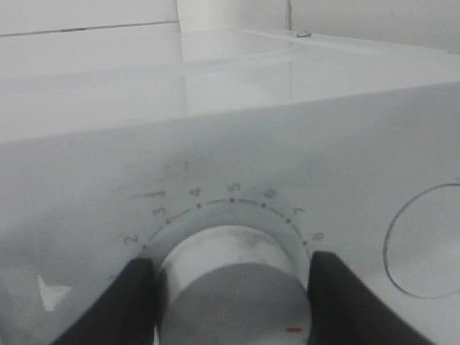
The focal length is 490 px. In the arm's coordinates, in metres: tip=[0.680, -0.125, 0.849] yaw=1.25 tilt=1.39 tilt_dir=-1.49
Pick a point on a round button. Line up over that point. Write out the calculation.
Round button: at (443, 241)
Spot straight below the gripper: (225, 296)
Offset right in the image ≈ -0.007 m (as if seen from straight overhead; perspective puts the point's pixel right of the landing spot)
Offset up in the image ≈ -0.003 m
Image right, in the arm's axes = (cos(yaw), sin(yaw)) = (cos(1.25), sin(1.25)) = (0.315, 0.949)
Image up, in the arm's axes = (-sin(yaw), cos(yaw)) = (-0.949, 0.315)
Move = offset right × image right + offset up × image up = -0.007 × (0.315, 0.949) + (-0.003) × (-0.949, 0.315) = (0.001, -0.008) m
Target = tip + move = (0.680, -0.125) + (0.001, -0.008) = (0.681, -0.133) m
Distance to move = √(0.001² + (-0.008)²) = 0.008 m
Lined up before moving (within 0.02 m)? 0.008 < 0.02, so yes
